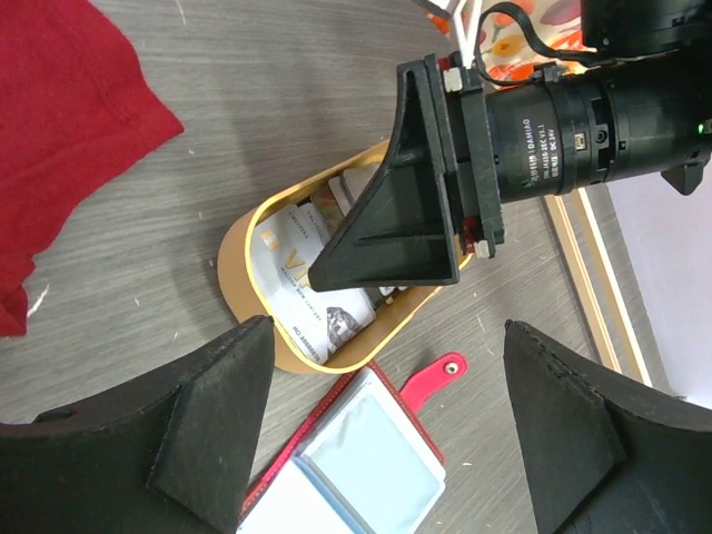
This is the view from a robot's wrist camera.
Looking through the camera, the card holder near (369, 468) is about 280 millimetres away.
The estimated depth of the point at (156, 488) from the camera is 78 millimetres.
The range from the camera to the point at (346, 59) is 366 millimetres.
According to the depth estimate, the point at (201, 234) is 268 millimetres from the camera.
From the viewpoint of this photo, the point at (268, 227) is 279 millimetres away.
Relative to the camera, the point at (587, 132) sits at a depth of 208 millimetres.
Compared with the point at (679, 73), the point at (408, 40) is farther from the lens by 222 millimetres.
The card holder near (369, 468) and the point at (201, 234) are 164 millimetres apart.
